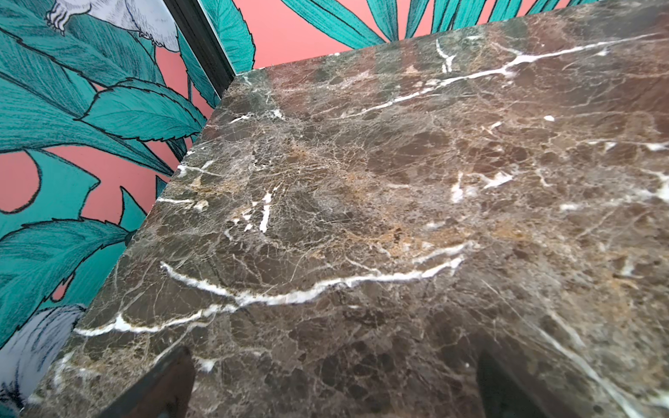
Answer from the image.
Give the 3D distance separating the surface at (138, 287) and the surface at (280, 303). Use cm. 12.5
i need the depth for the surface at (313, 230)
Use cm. 21.8
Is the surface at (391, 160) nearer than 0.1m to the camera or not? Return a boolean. false
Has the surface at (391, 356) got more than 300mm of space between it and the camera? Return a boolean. false
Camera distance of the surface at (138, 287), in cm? 23.0
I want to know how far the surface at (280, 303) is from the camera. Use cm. 19.1
